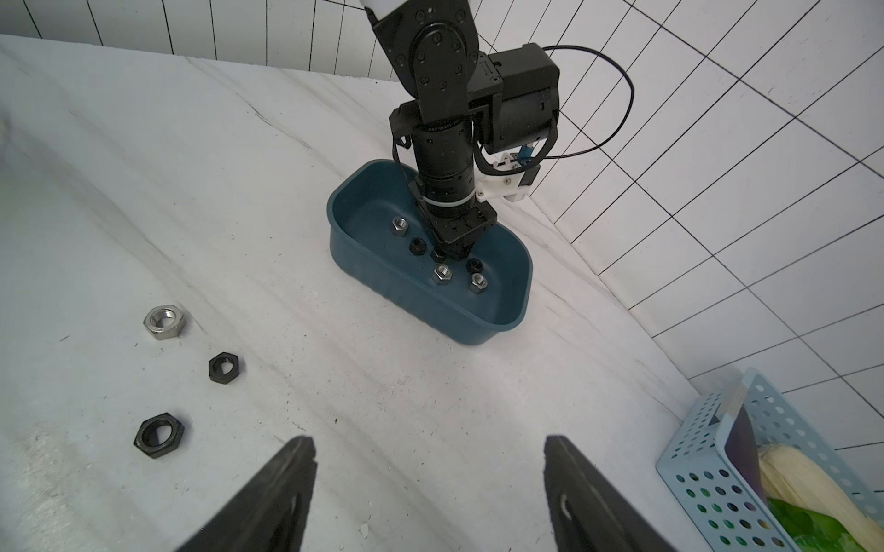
1. The dark teal storage box near (431, 311) within 30 cm of the fingers' ends?
yes
2. I need to know whether the silver nut near (165, 323) is less than 10 cm from the hand's fingertips.
no
